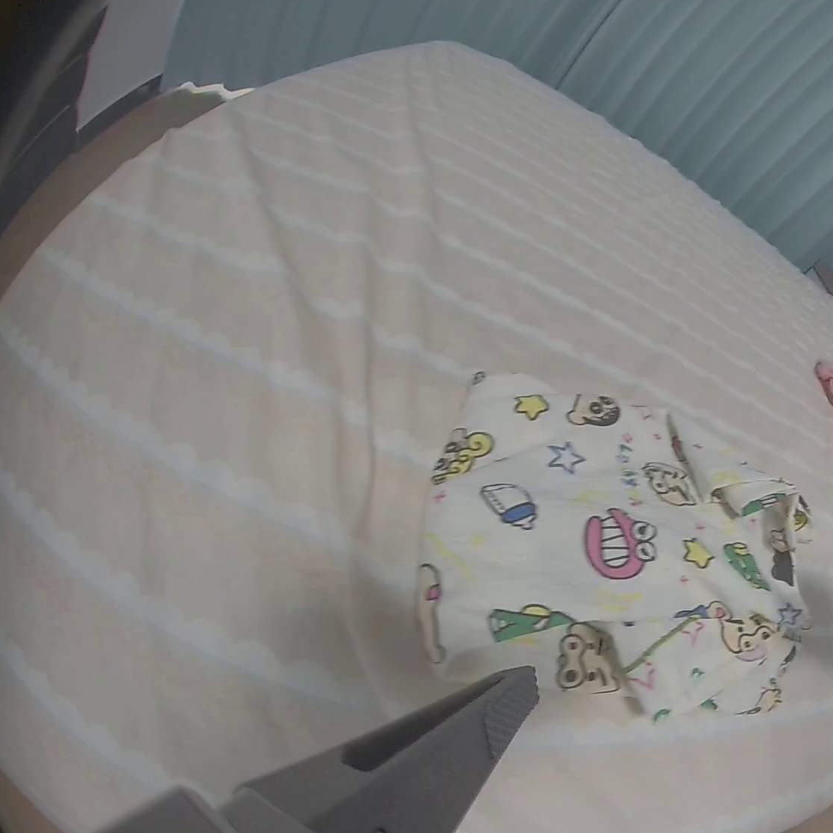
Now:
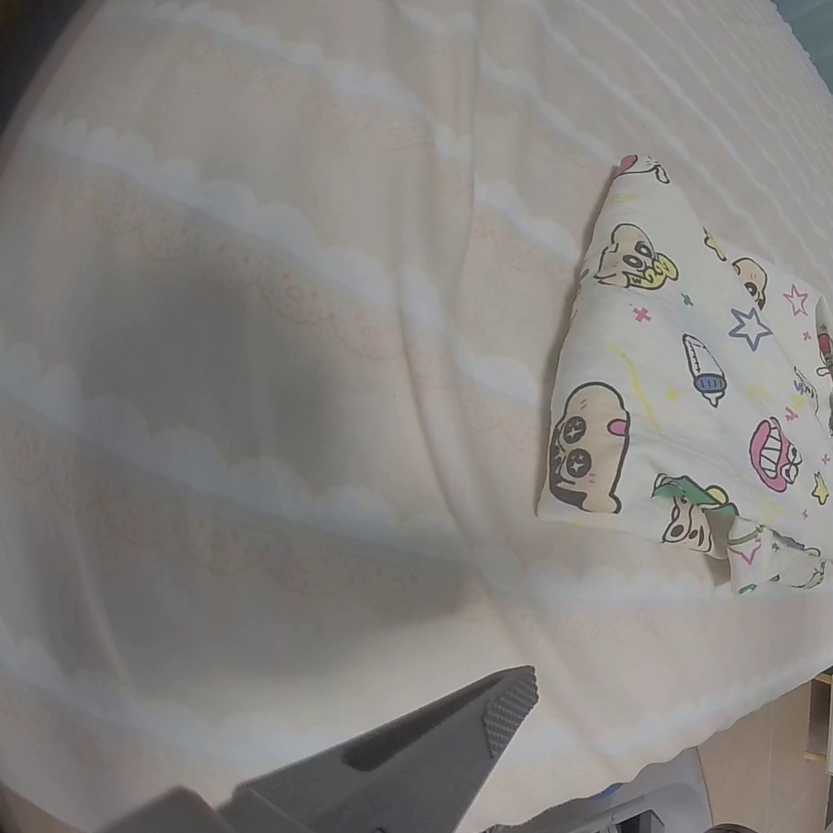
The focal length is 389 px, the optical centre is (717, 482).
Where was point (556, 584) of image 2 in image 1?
hidden
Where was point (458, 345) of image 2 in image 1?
[372, 559]
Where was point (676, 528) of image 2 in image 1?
[568, 673]
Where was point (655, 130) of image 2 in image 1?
[536, 340]
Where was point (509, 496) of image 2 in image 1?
[416, 666]
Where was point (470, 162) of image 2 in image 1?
[371, 422]
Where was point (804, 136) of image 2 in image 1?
[715, 281]
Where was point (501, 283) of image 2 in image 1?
[402, 508]
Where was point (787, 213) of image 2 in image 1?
[697, 361]
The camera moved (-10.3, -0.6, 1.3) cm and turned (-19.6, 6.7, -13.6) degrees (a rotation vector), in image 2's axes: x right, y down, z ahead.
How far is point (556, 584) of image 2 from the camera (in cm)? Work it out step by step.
Same point in image 1: hidden, so can't triangulate
Depth by eye ≈ 15.2 cm
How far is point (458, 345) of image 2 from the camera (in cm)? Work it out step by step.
Same point in image 1: (372, 559)
Lens distortion: too large to triangulate
Depth by eye ≈ 12.4 cm
